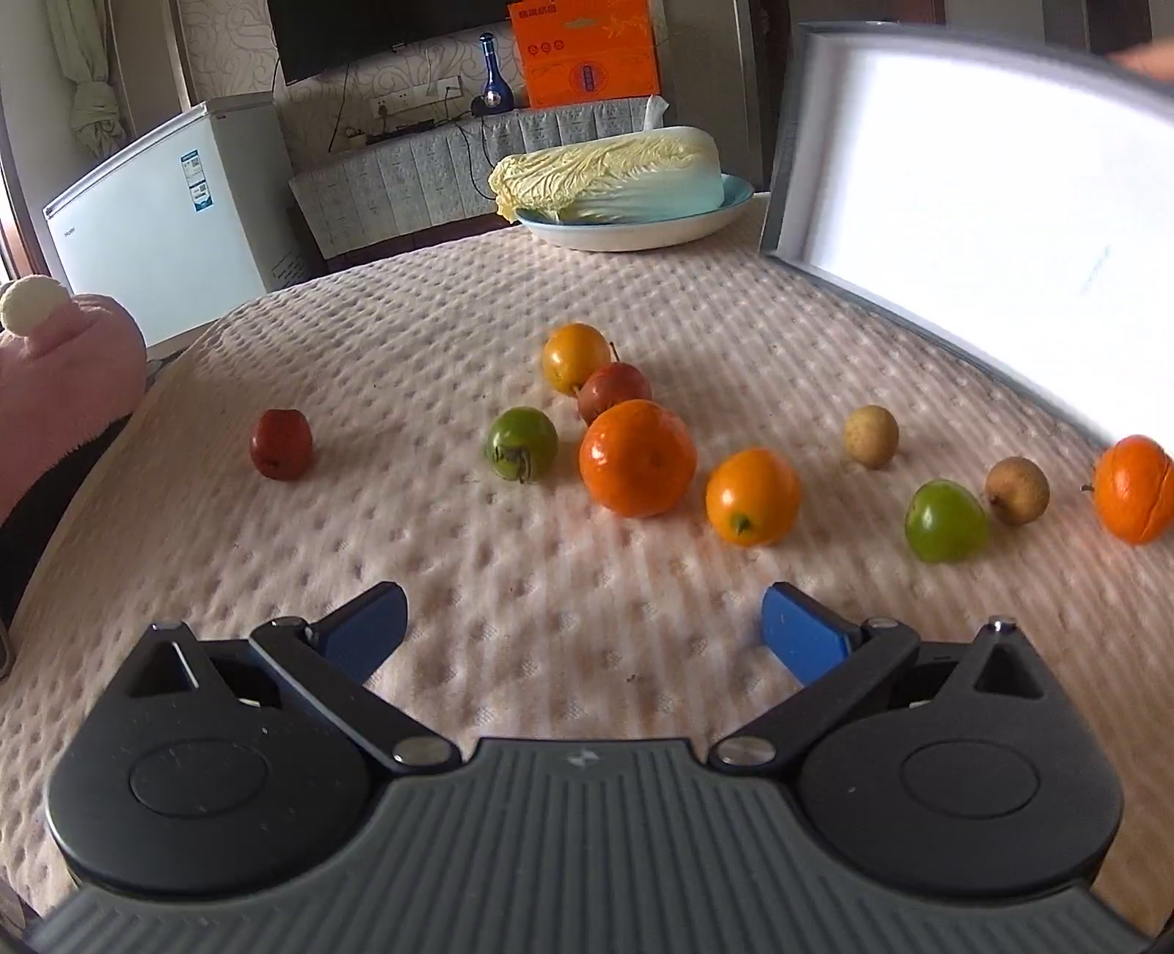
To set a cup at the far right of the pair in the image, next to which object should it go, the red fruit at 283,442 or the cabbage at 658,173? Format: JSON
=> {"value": "the cabbage"}
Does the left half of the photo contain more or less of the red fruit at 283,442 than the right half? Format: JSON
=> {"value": "more"}
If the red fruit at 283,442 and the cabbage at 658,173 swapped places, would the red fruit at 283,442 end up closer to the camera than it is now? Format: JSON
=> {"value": "no"}
